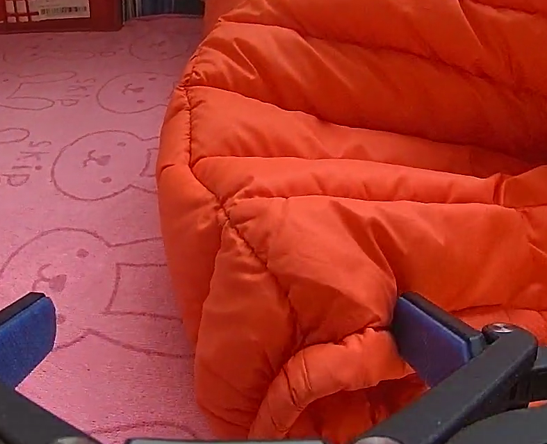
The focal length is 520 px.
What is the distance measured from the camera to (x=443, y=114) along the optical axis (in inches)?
9.64

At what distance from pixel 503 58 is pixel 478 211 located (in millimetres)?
97

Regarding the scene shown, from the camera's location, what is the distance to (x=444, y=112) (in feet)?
0.803

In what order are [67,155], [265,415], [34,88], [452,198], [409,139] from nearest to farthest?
[265,415] → [452,198] → [409,139] → [67,155] → [34,88]

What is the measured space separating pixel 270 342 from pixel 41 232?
164 millimetres

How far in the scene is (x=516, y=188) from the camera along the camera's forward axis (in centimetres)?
21.9

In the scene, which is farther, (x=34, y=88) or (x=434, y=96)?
(x=34, y=88)

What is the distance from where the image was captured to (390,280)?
14.9 cm

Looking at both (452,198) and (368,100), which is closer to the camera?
(452,198)

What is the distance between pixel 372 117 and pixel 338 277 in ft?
0.429

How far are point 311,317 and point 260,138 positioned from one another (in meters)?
0.095

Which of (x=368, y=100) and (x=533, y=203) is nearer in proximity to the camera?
(x=533, y=203)

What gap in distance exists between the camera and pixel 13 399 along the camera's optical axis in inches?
2.76

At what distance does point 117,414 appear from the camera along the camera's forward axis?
0.580 feet

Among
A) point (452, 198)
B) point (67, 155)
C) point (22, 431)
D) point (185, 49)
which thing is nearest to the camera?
point (22, 431)

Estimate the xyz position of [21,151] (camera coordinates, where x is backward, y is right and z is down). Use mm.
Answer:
(-306, -163, -44)

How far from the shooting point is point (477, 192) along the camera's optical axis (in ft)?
0.688

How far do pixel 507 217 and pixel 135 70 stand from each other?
1.070 ft

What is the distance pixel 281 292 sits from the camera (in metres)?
0.139

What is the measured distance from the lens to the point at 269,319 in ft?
0.452

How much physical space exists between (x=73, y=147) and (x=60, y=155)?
0.039 ft

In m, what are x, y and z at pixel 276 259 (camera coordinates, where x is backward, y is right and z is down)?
(-0.140, 0.001, 0.010)

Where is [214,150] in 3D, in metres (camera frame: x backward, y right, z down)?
(-0.197, -0.023, -0.027)
